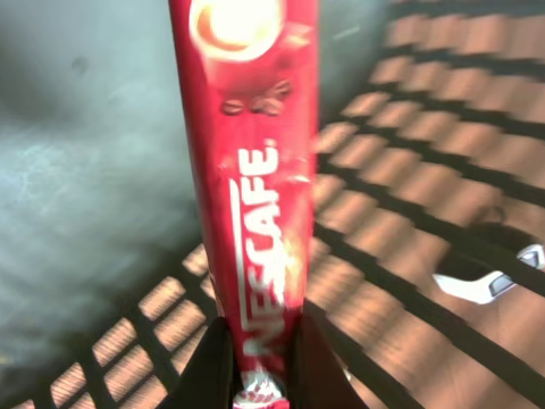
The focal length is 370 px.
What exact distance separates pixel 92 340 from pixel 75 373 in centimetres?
1.9

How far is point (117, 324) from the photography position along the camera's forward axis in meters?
0.214

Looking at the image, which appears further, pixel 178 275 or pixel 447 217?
pixel 178 275

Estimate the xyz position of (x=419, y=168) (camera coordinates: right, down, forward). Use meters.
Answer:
(0.079, -0.019, 0.202)

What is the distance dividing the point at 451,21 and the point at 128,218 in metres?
0.217

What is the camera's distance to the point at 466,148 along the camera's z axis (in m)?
0.197

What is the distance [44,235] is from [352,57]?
21.9 cm

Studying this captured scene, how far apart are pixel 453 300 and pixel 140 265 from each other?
17.3 cm

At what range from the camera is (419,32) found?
0.229 metres

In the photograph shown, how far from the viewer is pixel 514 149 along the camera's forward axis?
184 millimetres

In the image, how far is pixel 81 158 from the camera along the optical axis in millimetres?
183

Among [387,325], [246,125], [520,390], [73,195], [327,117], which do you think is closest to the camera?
[246,125]

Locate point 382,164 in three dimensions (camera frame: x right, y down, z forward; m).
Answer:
(0.062, -0.023, 0.214)

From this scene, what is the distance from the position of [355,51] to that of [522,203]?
142 millimetres

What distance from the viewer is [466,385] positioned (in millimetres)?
143

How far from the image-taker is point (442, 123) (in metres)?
0.210

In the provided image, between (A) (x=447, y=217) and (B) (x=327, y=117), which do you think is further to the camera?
(B) (x=327, y=117)

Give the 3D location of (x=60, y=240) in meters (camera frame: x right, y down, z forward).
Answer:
(-0.115, 0.019, 0.193)

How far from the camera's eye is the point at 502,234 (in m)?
0.167

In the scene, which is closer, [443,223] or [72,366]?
[443,223]

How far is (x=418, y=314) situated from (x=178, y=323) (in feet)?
0.403

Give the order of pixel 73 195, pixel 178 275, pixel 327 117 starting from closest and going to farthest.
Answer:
pixel 73 195 → pixel 178 275 → pixel 327 117

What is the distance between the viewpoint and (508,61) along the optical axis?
0.199 meters
